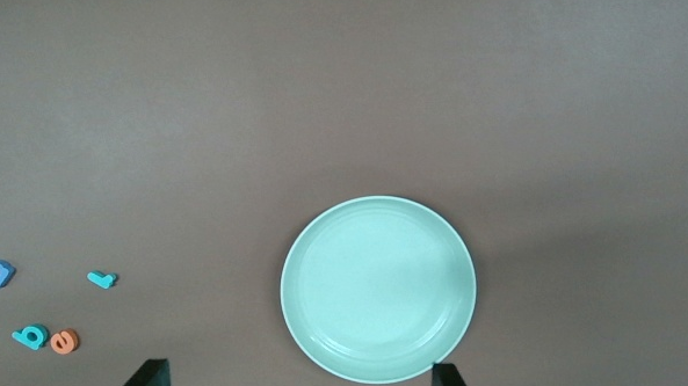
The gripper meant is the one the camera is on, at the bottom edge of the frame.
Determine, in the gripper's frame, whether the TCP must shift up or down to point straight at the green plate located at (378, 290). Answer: Down
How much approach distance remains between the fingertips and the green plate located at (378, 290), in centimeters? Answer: Roughly 30.4 centimeters
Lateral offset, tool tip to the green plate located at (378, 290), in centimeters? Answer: 6.0 centimeters right
